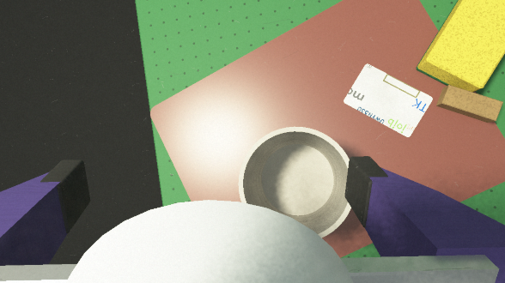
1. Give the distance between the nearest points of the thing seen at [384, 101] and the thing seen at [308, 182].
roughly 2.4 in
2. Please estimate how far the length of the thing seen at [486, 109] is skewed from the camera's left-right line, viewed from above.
roughly 21 deg
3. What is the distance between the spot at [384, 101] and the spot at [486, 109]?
roughly 4.1 in
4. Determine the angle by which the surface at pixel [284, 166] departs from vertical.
roughly 90 deg
